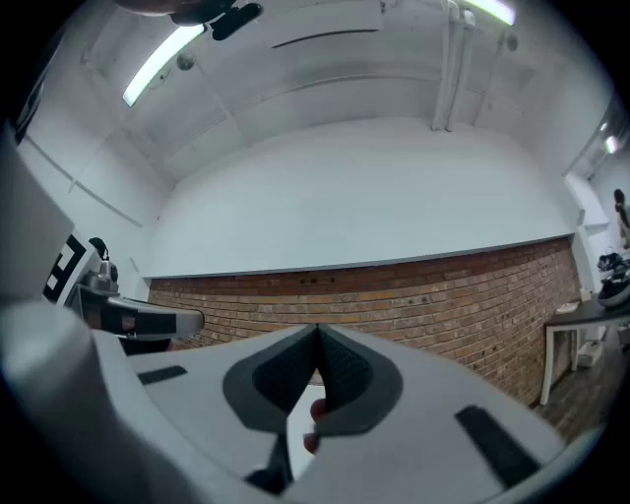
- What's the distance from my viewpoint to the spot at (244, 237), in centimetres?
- 103.5 cm
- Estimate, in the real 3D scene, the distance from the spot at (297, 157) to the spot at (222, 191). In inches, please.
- 34.2 in
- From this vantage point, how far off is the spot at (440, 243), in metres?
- 0.694 m
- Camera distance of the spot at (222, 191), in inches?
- 54.5 in
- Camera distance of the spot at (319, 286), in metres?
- 0.916 m
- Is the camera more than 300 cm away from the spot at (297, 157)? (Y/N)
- N
